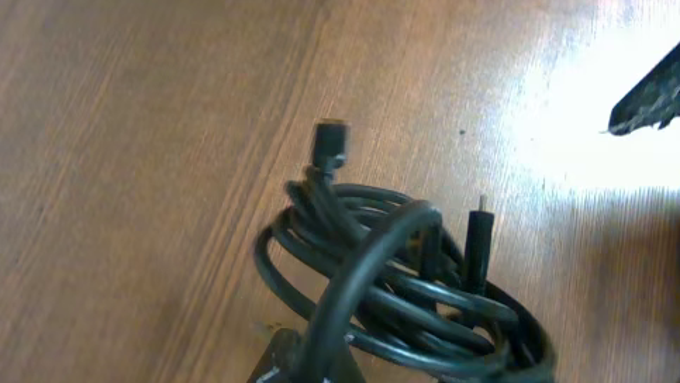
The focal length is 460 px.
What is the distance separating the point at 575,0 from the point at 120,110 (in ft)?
1.337

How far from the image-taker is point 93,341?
1.109ft

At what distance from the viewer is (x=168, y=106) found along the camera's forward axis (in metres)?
0.393

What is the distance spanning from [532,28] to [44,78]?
441 mm

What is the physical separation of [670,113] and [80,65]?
44.5 cm

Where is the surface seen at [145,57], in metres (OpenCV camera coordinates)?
(-0.179, -0.124, 0.410)

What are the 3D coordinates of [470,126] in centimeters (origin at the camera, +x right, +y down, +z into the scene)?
(10.4, -5.2, 37.3)

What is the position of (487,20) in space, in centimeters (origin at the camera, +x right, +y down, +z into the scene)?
(12.7, -14.7, 40.0)

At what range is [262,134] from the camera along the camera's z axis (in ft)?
1.248

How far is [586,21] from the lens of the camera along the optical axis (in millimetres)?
395

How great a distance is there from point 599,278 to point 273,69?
303 mm

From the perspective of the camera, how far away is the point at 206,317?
0.339 meters

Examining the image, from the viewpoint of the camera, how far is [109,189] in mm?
374

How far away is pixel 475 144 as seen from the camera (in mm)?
368

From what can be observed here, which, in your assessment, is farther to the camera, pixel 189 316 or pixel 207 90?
pixel 207 90

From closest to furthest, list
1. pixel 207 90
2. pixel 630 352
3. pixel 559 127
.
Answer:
pixel 630 352, pixel 559 127, pixel 207 90

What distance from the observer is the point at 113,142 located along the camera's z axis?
1.268 ft

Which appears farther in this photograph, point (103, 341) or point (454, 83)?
point (454, 83)

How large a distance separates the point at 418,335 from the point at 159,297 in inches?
10.38

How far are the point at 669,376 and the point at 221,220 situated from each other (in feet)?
1.093

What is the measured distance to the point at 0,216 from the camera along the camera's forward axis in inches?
14.66

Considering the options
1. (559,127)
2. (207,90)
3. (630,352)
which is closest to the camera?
(630,352)

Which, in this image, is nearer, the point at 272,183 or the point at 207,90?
the point at 272,183
